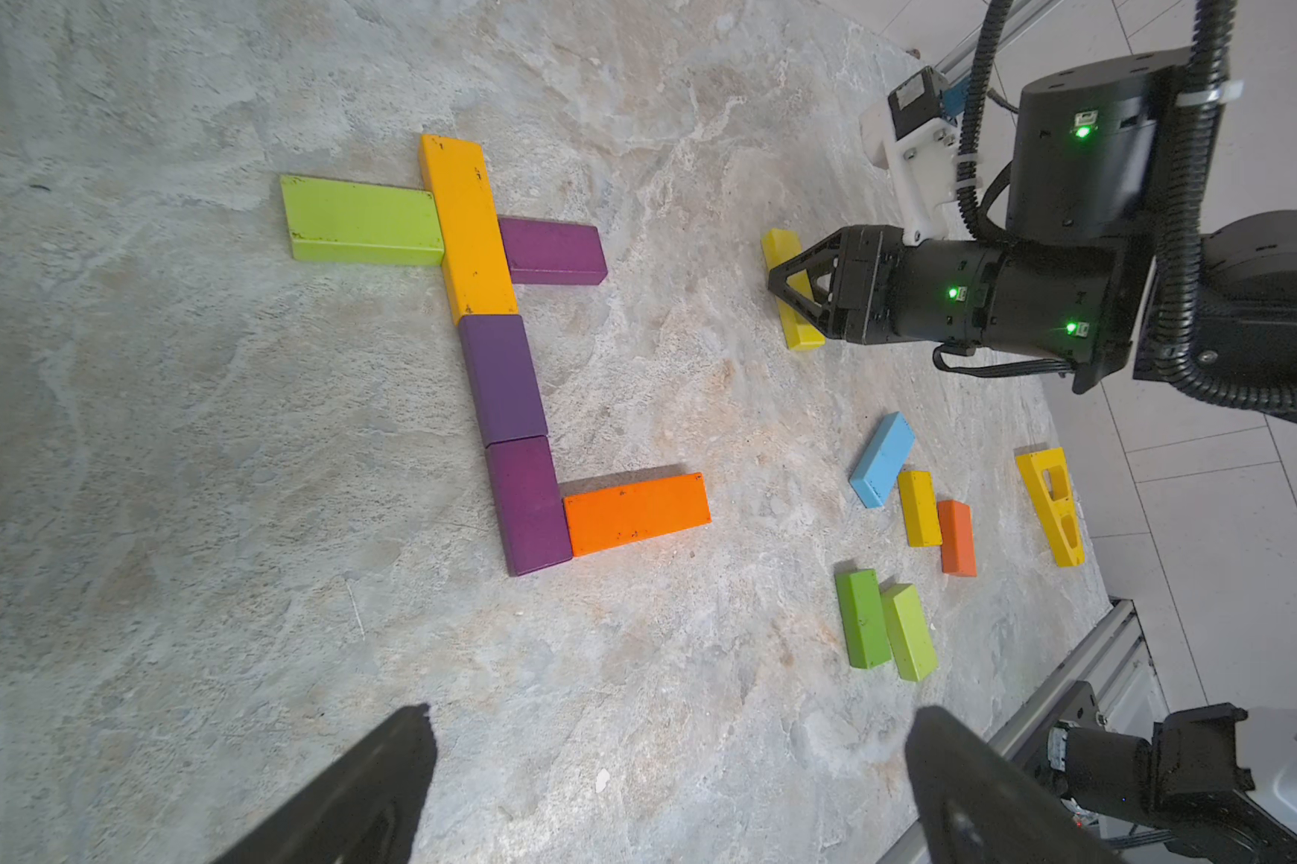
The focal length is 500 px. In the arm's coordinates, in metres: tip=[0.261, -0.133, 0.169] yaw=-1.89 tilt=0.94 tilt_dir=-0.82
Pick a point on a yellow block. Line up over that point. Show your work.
Yellow block: pixel (801, 331)
Where the gripper would land: (480, 666)
Gap right in the picture ≈ 0.202 m
Gap up in the picture ≈ 0.208 m
Picture right, in the arm's axes = (cos(yaw), sin(yaw)) = (cos(-1.89), sin(-1.89)) = (-0.314, -0.949)
Picture up, in the arm's axes = (-sin(yaw), cos(yaw)) = (0.949, -0.314)
Move = gap right × picture right + gap up × picture up = 0.202 × (-0.314, -0.949) + 0.208 × (0.949, -0.314) = (0.134, -0.257) m
Goal = tip + move = (0.261, -0.133) + (0.134, -0.257) = (0.395, -0.390) m
Length of the move = √(0.134² + (-0.257)²) = 0.290 m
Lined up already (within 0.02 m)? 0.290 ≥ 0.02, so no
